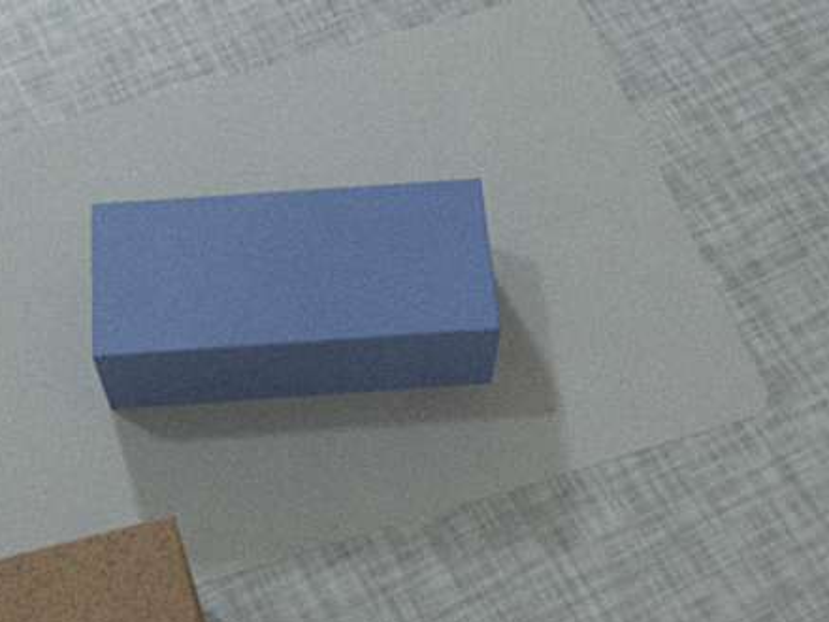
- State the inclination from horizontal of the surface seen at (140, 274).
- Around 0°.
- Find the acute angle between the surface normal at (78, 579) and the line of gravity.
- Around 0°.
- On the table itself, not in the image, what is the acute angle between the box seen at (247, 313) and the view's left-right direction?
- Around 6°.
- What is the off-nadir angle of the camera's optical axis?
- Around 29°.
